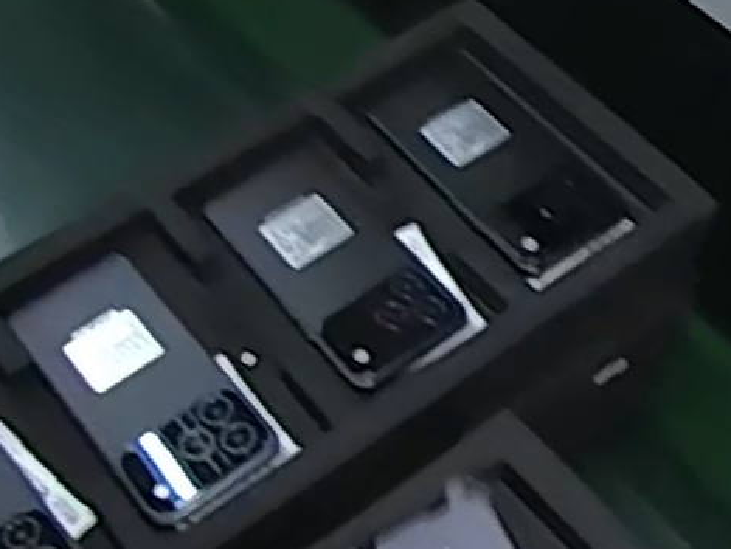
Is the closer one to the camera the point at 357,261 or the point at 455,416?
the point at 455,416

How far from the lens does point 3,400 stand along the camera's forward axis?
25.48 inches

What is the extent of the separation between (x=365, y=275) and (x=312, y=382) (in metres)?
0.075

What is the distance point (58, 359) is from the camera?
2.155 feet

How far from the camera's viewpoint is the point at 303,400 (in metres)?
0.638

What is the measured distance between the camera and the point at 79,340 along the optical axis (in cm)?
66.5

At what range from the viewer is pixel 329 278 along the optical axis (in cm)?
68.5

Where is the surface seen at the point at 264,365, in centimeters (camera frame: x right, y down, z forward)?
(-5.4, 4.9, 66.2)

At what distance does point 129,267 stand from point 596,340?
26.7 centimetres

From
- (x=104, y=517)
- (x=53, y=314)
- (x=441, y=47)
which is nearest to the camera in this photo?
(x=104, y=517)

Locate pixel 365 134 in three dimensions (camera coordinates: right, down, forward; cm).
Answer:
(0.0, -8.2, 72.3)

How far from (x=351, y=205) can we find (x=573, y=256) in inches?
5.13

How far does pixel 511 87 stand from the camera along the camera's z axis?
0.743m

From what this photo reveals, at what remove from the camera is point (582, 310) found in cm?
64.6

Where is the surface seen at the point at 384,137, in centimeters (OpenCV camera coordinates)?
(1.1, -8.1, 72.5)

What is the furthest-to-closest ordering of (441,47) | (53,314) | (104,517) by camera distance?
(441,47), (53,314), (104,517)

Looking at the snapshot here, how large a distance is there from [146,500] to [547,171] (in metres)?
0.298

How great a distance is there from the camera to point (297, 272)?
2.259ft

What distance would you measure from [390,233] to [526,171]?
92 millimetres

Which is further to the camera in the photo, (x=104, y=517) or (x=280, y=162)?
(x=280, y=162)

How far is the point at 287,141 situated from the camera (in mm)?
739

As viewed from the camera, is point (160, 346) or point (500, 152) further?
point (500, 152)

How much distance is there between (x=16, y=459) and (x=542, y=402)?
0.288 meters
